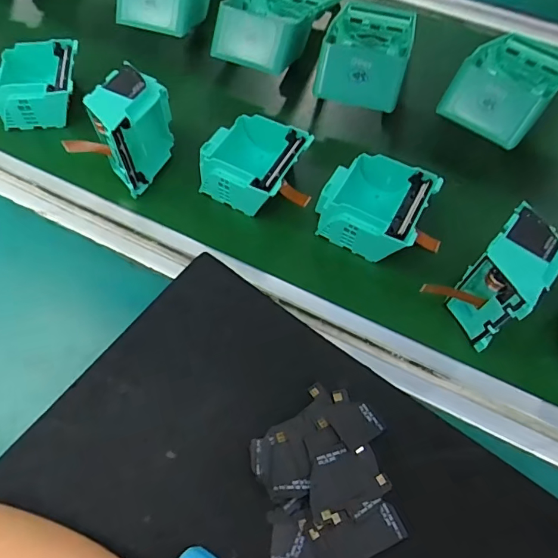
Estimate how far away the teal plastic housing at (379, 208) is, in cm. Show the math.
Opposite edges: (320, 193), (418, 237)
Real span ~ 8.6 cm
Span in pixels = sqrt((418 - 320)**2 + (237 - 193)**2) = 107 px
Focal length ~ 440 px
Depth = focal length * real span / span in pixels = 440 * 8.6 / 107 = 35.4 cm
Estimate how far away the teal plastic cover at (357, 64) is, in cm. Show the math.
Opposite edges: (375, 4), (355, 106)
Real span ~ 10.7 cm
Span in pixels = sqrt((375 - 355)**2 + (106 - 4)**2) = 104 px
Depth = focal length * real span / span in pixels = 440 * 10.7 / 104 = 45.3 cm
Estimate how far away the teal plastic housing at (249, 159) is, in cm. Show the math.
Opposite edges: (199, 149), (308, 149)
Real span ~ 9.0 cm
Span in pixels = 308 - 199 = 109 px
Depth = focal length * real span / span in pixels = 440 * 9.0 / 109 = 36.3 cm
